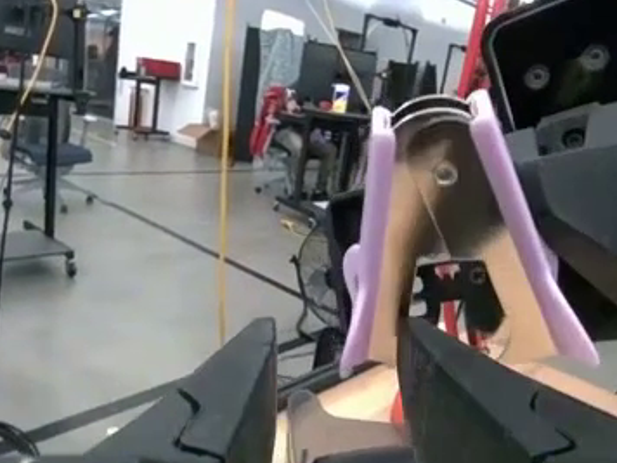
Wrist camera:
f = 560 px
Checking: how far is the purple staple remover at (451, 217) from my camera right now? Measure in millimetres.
Approx. 102mm.
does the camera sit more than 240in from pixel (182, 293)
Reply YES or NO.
NO.
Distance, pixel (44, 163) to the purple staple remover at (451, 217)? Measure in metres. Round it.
Approx. 3.75m.
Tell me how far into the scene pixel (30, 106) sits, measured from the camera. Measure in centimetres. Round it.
Approx. 287cm.
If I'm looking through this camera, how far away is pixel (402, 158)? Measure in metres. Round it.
Approx. 0.10m.
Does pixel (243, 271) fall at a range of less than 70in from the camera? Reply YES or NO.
NO.
